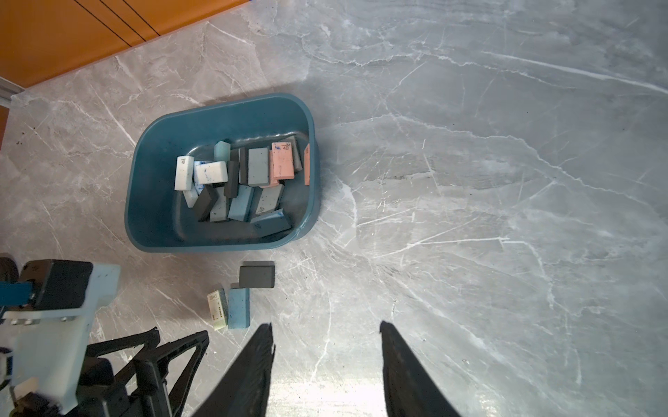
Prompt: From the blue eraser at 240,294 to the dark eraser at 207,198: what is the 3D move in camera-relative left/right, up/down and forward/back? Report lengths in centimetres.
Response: 5.0 centimetres to the left, then 11.1 centimetres up, then 1.8 centimetres forward.

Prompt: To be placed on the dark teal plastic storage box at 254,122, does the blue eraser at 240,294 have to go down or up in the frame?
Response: Up.

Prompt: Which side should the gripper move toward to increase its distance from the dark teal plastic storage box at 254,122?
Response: Right.

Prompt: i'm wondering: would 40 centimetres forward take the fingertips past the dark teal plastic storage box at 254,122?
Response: Yes.

